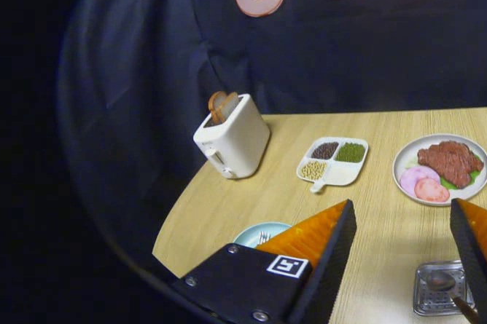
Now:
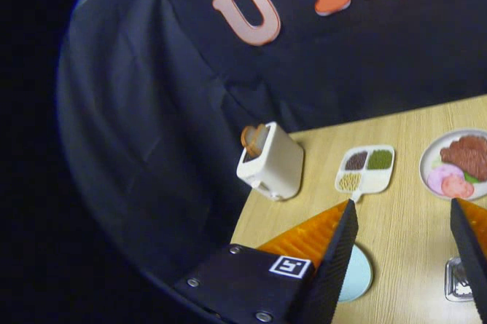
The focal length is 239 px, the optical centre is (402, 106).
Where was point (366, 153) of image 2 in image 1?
[337, 145]
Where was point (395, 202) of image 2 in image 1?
[360, 198]
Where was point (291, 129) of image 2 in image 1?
[262, 110]
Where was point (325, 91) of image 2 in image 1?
[307, 78]
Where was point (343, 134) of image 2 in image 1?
[315, 122]
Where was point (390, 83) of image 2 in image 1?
[375, 80]
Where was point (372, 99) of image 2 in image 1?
[352, 94]
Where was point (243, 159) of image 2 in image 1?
[205, 124]
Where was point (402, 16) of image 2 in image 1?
[406, 13]
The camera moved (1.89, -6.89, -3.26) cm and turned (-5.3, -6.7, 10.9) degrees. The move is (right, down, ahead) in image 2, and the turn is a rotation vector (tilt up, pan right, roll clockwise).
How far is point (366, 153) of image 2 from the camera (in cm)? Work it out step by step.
In image 1: (337, 145)
Lens distortion: too large to triangulate
Depth ≈ 64.9 cm
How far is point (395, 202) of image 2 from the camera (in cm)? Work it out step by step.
In image 1: (360, 198)
Lens distortion: too large to triangulate
Depth ≈ 50.1 cm
